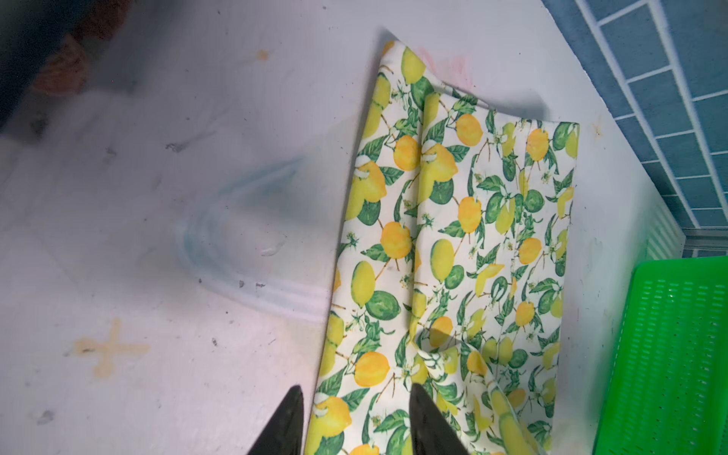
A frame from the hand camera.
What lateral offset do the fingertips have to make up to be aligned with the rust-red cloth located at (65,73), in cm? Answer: Something like 10.6 cm left.
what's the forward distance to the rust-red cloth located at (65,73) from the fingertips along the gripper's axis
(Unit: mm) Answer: 51 mm more.
